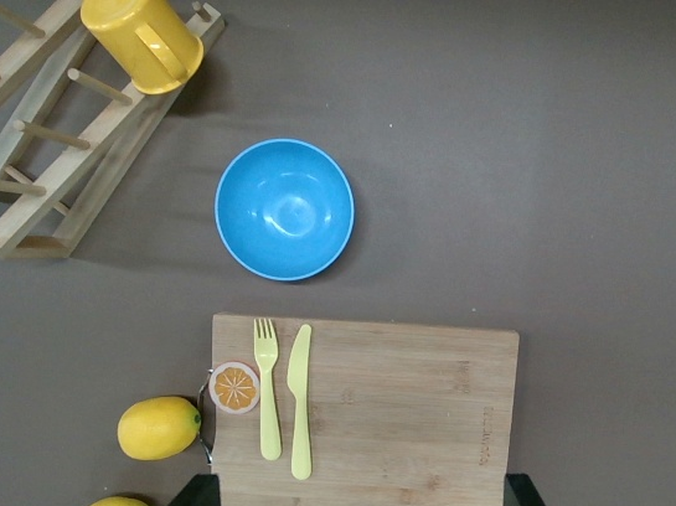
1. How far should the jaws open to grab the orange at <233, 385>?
roughly 55 mm
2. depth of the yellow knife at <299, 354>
roughly 519 mm
